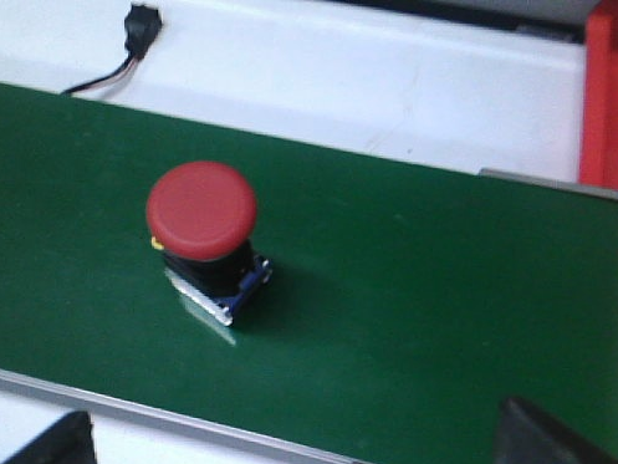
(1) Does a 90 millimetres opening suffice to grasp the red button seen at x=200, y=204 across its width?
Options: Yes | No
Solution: Yes
